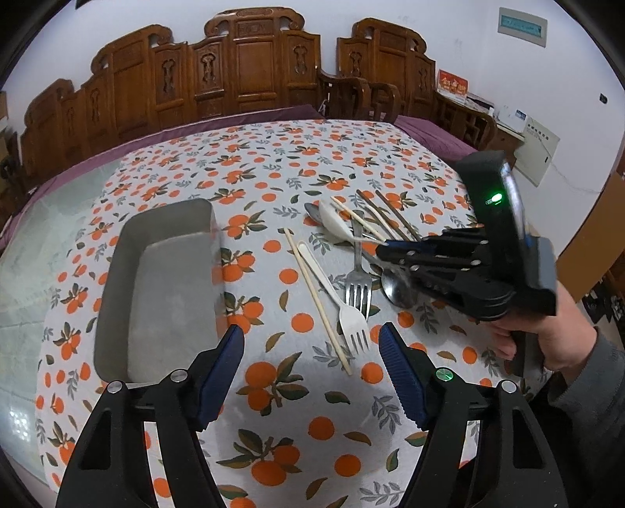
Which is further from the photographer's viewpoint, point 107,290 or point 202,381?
point 107,290

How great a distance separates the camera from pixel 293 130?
551mm

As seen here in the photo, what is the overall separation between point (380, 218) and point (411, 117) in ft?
4.32

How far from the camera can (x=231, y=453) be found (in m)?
0.14

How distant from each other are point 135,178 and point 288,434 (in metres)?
0.55

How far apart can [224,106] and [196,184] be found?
94.9cm

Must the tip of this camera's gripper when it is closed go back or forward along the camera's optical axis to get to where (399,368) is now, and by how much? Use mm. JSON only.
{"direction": "back", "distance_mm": 45}

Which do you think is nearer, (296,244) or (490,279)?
(490,279)

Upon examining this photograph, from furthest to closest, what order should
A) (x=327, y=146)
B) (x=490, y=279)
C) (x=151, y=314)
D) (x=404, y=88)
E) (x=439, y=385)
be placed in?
(x=404, y=88), (x=327, y=146), (x=151, y=314), (x=490, y=279), (x=439, y=385)

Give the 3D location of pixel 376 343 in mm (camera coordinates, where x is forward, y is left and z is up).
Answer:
(216, -61, -74)

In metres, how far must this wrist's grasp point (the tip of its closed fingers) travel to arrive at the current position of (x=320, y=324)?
0.10

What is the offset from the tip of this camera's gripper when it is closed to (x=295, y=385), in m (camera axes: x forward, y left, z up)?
(0.057, 0.014, -0.067)

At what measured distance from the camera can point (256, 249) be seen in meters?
0.28

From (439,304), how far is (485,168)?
0.595 feet

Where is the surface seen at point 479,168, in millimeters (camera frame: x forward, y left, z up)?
(106, -97, 56)

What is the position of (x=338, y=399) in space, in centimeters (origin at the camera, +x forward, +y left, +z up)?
(18.1, -2.2, -11.3)

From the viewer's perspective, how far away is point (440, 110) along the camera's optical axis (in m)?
1.16

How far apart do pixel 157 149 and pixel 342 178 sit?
50.1cm

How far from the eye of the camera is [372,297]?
0.25m

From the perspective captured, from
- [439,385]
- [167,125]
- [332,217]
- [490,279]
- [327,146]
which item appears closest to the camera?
[439,385]

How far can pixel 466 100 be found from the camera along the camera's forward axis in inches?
45.89

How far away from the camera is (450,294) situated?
0.503ft

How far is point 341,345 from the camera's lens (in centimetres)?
21.4

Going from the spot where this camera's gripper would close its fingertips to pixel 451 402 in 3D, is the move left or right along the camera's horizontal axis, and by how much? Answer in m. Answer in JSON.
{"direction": "right", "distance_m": 0.043}

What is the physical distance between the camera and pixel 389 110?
0.73 metres

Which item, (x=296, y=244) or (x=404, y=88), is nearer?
(x=296, y=244)

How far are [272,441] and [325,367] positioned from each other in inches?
3.22
